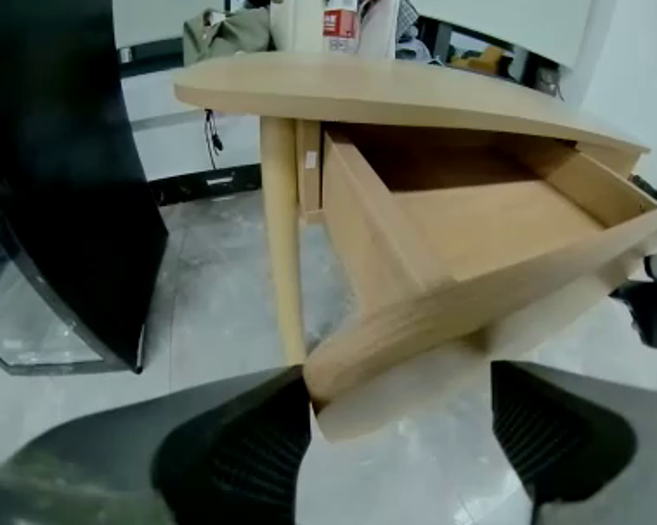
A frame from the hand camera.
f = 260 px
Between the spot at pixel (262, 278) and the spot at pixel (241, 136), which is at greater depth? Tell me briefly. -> The more distant is the spot at pixel (241, 136).
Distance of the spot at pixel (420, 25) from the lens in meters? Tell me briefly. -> It's roughly 0.788 meters from the lens.
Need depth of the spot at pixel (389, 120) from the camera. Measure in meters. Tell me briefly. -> 0.154 meters, roughly.
